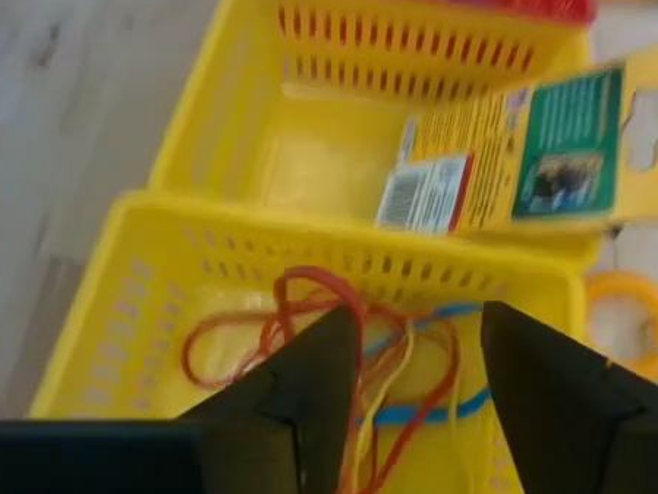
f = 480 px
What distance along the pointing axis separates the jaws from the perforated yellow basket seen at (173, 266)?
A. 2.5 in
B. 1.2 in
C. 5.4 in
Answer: A. 2.5 in
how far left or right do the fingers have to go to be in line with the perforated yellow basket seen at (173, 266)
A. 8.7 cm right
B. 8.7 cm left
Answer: B. 8.7 cm left
